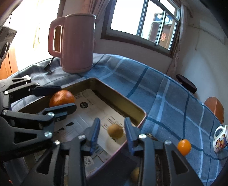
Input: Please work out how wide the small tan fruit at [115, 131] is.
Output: Around 0.025 meters
